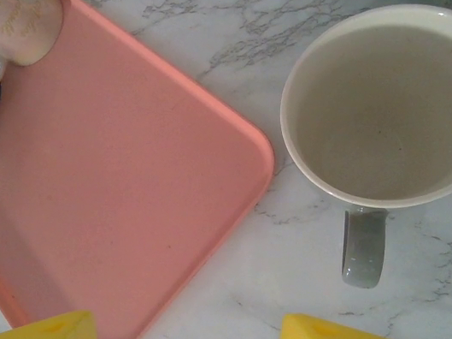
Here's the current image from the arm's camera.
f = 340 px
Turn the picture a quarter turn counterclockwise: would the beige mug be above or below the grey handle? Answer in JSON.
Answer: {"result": "below"}
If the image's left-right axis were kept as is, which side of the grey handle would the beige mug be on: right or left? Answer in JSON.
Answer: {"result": "left"}
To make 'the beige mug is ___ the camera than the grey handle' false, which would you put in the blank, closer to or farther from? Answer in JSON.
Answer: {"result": "closer to"}
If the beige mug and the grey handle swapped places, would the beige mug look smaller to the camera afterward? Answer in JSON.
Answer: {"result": "no"}
